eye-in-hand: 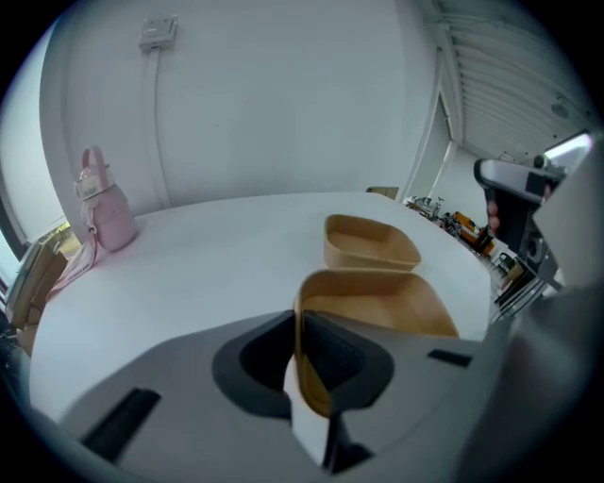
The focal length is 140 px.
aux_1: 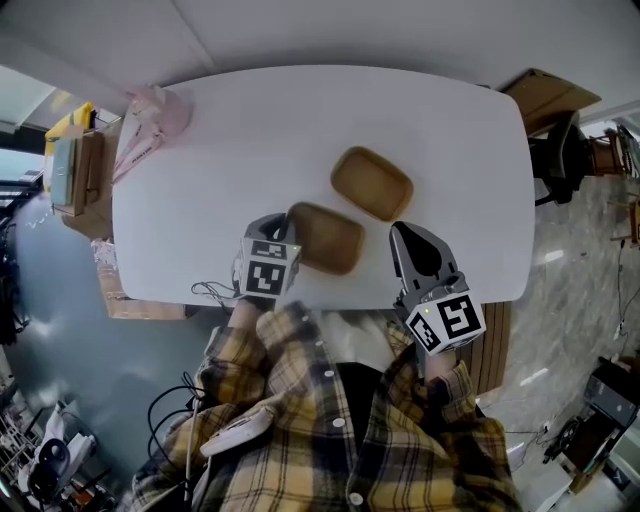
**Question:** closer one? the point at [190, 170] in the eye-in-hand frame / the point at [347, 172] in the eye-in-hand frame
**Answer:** the point at [190, 170] in the eye-in-hand frame

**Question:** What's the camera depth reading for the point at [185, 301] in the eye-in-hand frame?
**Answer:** 0.145 metres

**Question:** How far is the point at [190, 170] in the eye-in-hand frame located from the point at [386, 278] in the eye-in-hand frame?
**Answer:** 0.527 metres

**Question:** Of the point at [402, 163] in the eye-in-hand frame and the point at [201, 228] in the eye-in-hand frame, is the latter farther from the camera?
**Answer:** no

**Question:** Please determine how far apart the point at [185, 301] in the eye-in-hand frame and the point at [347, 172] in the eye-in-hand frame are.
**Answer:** 0.827 metres

